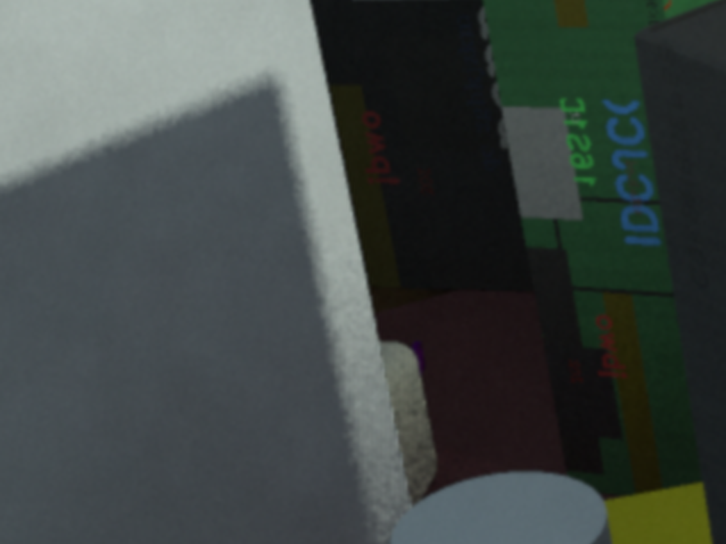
Q: For the spot at pixel (517,269) and the spot at pixel (276,133), which is farther from the camera? Format: JSON
A: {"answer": "spot at pixel (517,269)"}
Q: Measure how far the spot at pixel (718,499) and the spot at pixel (645,58) are from each other. [millimeters] Format: JSON
A: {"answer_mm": 56}
Q: The spot at pixel (645,58) is less than 470 mm from camera, true? Format: JSON
A: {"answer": true}
Q: Say whether the spot at pixel (565,367) is located less than 270 mm from the camera that shot this. Format: JSON
A: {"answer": false}
Q: How far off is the spot at pixel (718,499) from whoever took this picture? [millimeters] Format: JSON
A: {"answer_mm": 351}
